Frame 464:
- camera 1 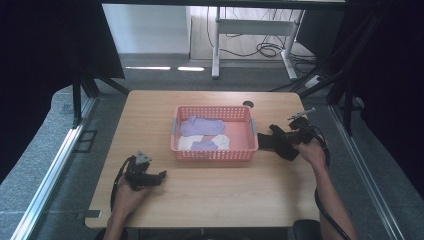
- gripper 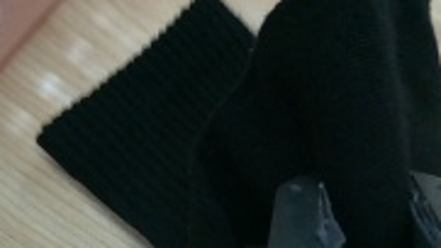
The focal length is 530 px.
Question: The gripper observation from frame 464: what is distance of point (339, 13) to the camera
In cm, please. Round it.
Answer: 9

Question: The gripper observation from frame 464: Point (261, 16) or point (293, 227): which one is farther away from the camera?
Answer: point (261, 16)

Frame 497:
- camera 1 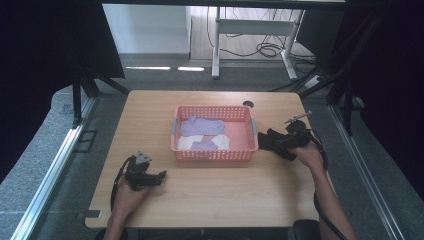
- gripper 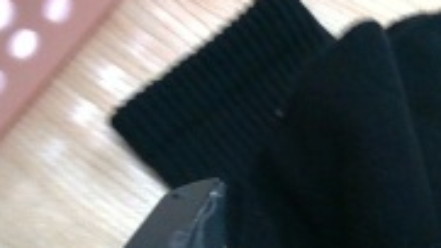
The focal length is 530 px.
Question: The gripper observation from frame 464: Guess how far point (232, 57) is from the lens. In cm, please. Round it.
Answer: 18

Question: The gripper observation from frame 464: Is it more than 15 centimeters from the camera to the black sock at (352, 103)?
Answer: No.

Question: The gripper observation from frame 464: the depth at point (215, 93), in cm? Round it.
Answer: 18

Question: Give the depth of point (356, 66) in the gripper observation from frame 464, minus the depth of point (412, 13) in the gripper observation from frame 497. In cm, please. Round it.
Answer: -9

